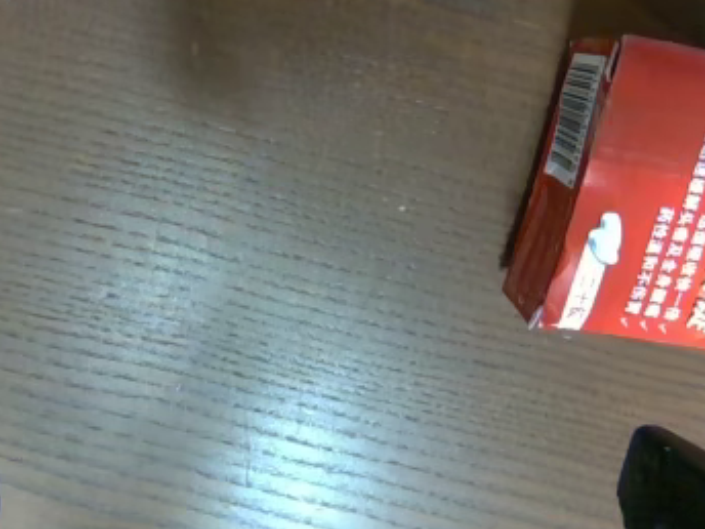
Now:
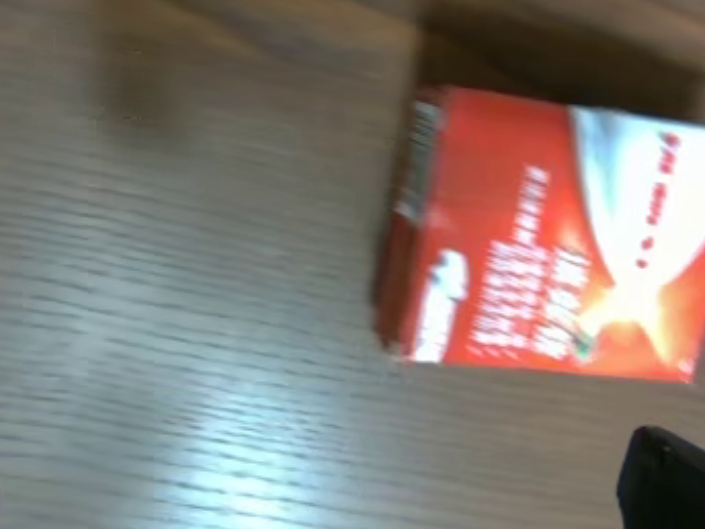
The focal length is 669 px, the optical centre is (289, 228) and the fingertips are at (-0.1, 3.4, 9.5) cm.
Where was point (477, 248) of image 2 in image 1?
[637, 211]
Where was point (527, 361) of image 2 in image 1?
[678, 337]
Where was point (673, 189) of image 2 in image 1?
out of view
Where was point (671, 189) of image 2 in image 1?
out of view
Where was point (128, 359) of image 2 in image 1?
[247, 309]
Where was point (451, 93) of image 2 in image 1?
[625, 42]
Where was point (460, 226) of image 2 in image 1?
[620, 186]
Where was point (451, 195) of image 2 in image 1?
[616, 153]
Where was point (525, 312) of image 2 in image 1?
[683, 284]
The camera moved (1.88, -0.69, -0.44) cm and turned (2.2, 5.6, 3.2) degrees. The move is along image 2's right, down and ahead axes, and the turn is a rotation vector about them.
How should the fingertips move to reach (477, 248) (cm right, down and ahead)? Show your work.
Match in image 1: (637, 211)
Lens distortion: small
With the camera's turn undone = (637, 211) rotated by (-2.2, -5.6, -3.2) degrees = (557, 220)
Parallax in x = 557 - 477 = 80 px
Pixels from centre = 557 - 289 = 268 px
Depth = (focal length · move right - pixels from centre · move ahead) / parallax = (669 · 1.88 - 268 · (-0.44)) / 80 = (1257.72 - (-117.92)) / 80 = 1375.64 / 80 = 17.2 cm
Right of the camera = (x - centre x) · depth / focal length = (477 - 289) · 17.2 / 669 = 4.8 cm
Down from the camera = (y - centre y) · depth / focal length = (248 - 228) · 17.2 / 669 = 0.5 cm
From the fingertips = (right, down, depth) - fingertips = (4.8, 0.5, 17.2) - (-0.1, 3.4, 9.5) = (4.9, -2.9, 7.7) cm
Would closing now pinch that exact spot? no
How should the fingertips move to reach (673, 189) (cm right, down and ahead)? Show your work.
Match in image 1: out of view, so can't triangulate
Estimated depth ≈ 16.6 cm
Right of the camera = (x - centre x) · depth / focal length = (673 - 289) · 16.6 / 669 = 9.5 cm
Down from the camera = (y - centre y) · depth / focal length = (189 - 228) · 16.6 / 669 = -1.0 cm
From the fingertips = (right, down, depth) - fingertips = (9.5, -1.0, 16.6) - (-0.1, 3.4, 9.5) = (9.6, -4.4, 7.1) cm
Would closing now pinch that exact spot? no
